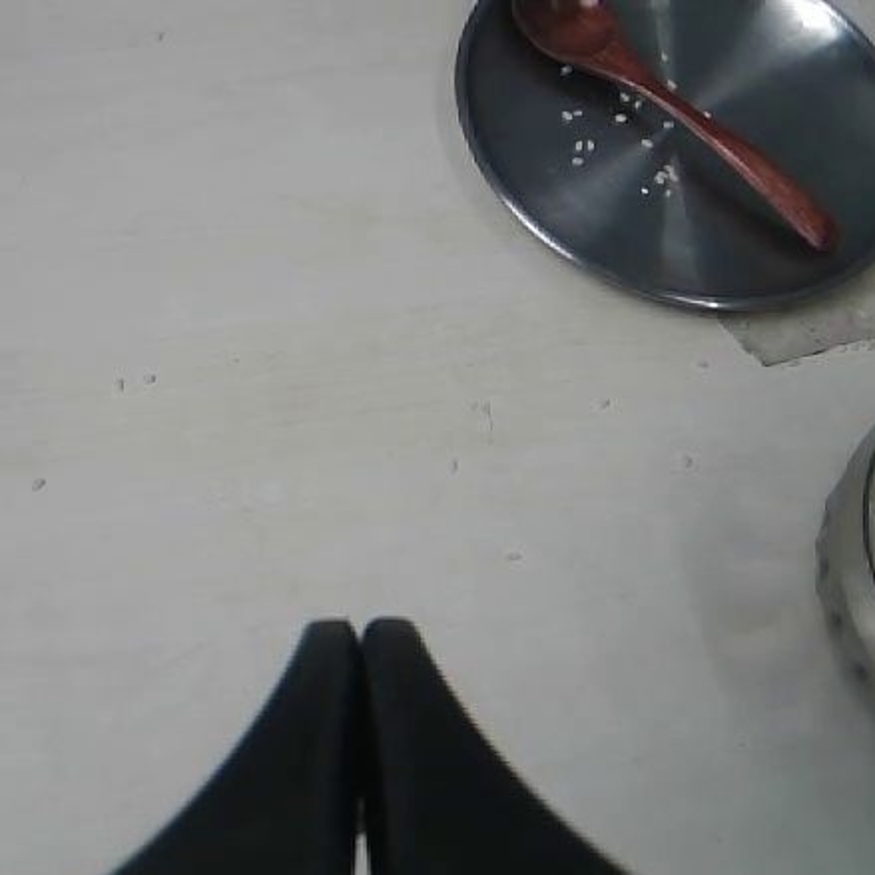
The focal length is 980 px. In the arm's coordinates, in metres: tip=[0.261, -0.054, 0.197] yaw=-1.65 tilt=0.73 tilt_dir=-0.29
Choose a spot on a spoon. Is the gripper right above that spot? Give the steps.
Spoon: at (764, 176)
Going straight down, the gripper lands at: (231, 758)
Error right in the picture ≈ 0.213 m
Error up in the picture ≈ 0.236 m
Picture right, in the arm's axes = (cos(yaw), sin(yaw)) = (cos(-1.65), sin(-1.65)) = (-0.079, -0.997)
Picture up, in the arm's axes = (-sin(yaw), cos(yaw)) = (0.997, -0.079)
Move = error right · picture right + error up · picture up = 0.213 · (-0.079, -0.997) + 0.236 · (0.997, -0.079) = (0.218, -0.231) m
Target = tip + move = (0.261, -0.054) + (0.218, -0.231) = (0.479, -0.285) m
Length of the move = √(0.218² + (-0.231)²) = 0.318 m
Lined up (within 0.02 m)? 0.318 ≥ 0.02, so no
